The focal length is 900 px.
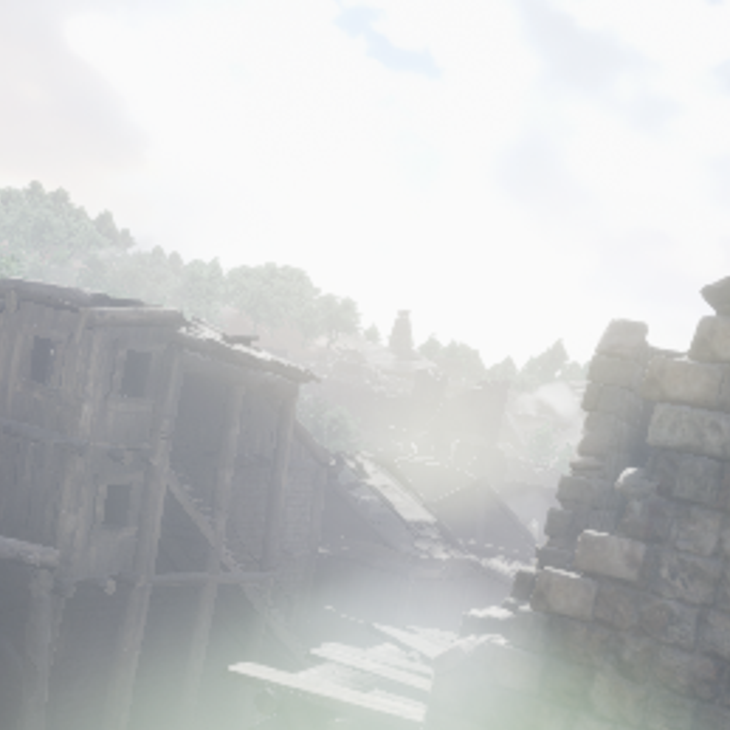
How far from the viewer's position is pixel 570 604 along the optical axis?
7882 mm

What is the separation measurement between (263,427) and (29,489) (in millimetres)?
8996

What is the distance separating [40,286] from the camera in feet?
65.0

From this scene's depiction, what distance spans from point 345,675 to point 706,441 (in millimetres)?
5321

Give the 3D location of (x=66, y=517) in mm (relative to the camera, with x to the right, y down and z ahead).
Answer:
(-5992, 3187, 18455)

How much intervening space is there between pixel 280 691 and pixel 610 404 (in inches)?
228

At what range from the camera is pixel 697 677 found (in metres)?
7.35

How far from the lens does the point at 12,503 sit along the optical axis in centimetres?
1925

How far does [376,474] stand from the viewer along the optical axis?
34.9 metres

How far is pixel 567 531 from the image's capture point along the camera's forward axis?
37.4ft

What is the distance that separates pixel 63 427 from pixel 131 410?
148 cm

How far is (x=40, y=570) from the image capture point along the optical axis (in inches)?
694

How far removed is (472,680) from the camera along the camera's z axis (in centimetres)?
823

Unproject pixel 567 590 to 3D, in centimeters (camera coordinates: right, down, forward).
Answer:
(186, 208, 792)

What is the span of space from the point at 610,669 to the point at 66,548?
535 inches

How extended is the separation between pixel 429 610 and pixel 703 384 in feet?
86.9

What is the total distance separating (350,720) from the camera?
901 cm

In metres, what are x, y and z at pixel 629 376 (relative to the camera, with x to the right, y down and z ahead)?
(3.54, 0.21, 11.96)
